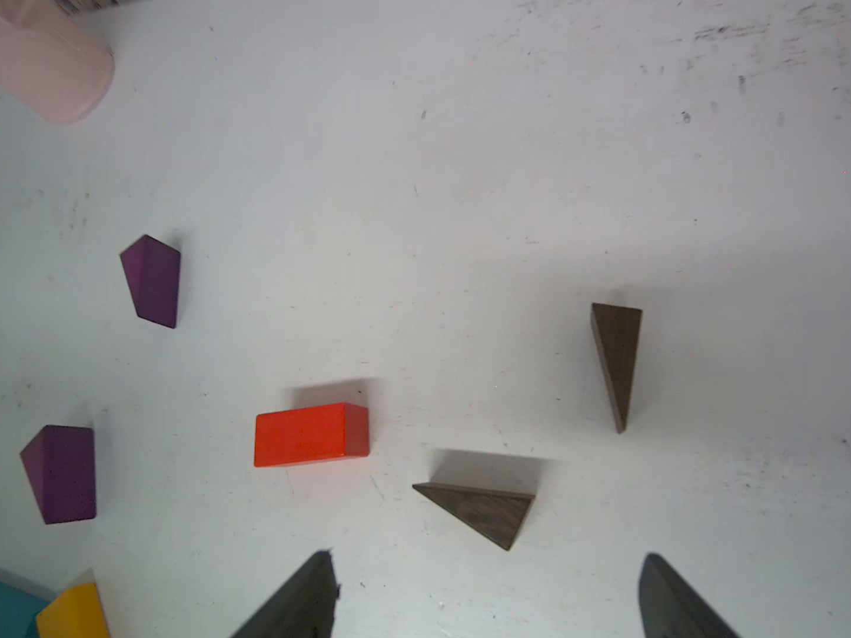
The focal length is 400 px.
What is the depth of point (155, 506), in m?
0.28
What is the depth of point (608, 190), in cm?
26.1
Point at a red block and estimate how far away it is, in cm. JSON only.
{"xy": [314, 434], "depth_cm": 23.0}
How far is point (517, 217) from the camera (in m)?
0.27
